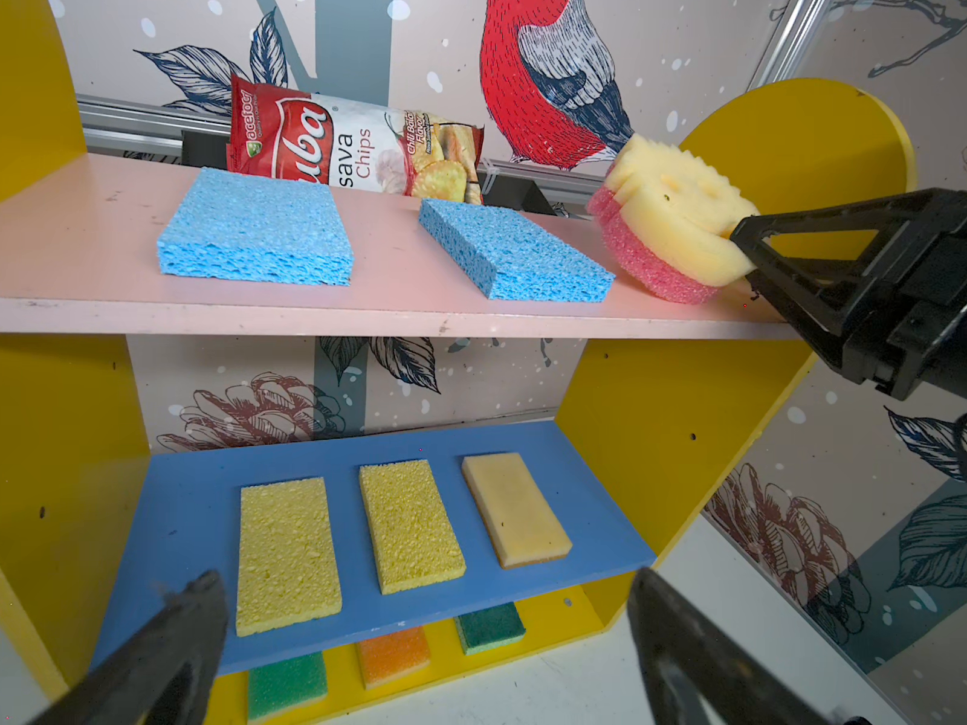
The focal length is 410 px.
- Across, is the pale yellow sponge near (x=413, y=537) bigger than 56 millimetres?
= Yes.
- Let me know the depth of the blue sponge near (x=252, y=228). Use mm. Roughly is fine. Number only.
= 185
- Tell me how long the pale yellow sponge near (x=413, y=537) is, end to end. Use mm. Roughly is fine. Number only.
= 119
